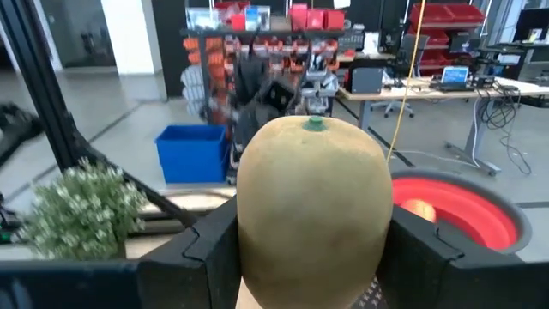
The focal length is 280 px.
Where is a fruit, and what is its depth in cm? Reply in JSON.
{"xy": [315, 188], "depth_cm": 6.9}
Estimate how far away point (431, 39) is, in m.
4.633
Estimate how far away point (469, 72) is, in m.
2.569
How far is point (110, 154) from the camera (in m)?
2.947
